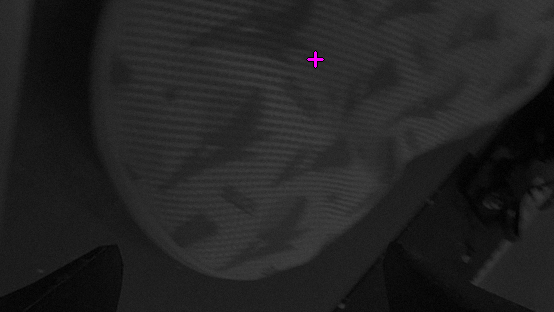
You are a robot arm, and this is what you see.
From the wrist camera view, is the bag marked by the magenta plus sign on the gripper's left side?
no
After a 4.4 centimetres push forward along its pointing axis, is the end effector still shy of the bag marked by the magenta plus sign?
yes
